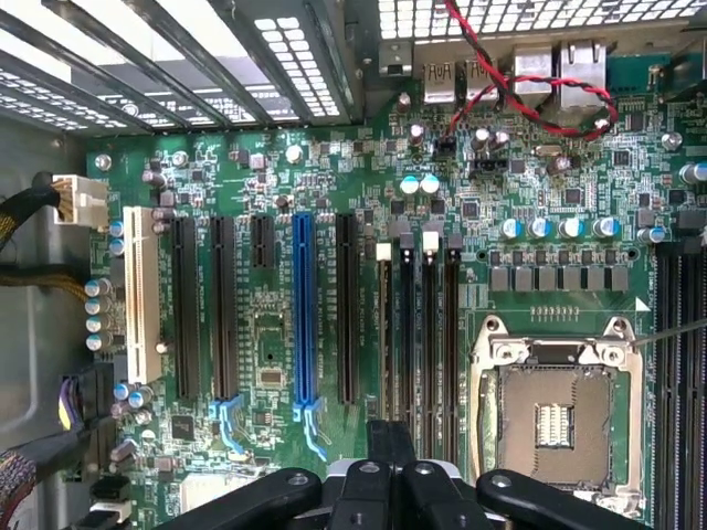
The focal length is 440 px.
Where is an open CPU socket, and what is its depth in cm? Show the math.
Location: (557, 424)
Opposite edges: (470, 415), (640, 415)
Apparent span = 640 - 470 = 170 px
Actual span ≈ 7.7 cm
Distance from the camera = focal length × actual span / apparent span = 440 × 7.7 / 170 = 19.9 cm
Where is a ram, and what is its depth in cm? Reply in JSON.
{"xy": [384, 331], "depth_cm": 20.7}
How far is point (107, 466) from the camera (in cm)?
22.1
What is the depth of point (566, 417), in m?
0.201
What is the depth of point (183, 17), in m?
0.116
